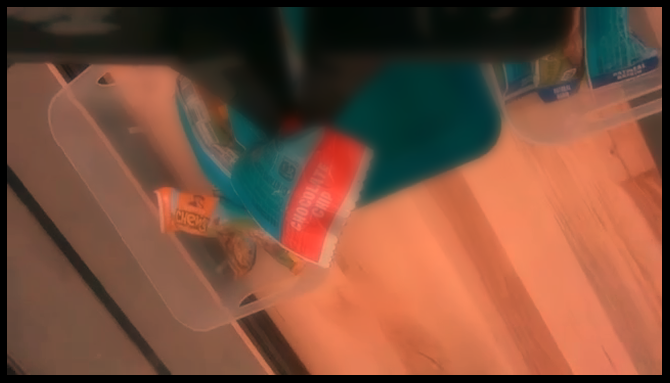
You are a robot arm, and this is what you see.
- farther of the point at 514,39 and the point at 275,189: The point at 275,189.
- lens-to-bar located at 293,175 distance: 90 millimeters.
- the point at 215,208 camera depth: 262 millimeters.
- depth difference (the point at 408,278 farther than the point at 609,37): 101 millimeters.
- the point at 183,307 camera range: 268 millimeters.
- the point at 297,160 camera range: 89 millimeters.
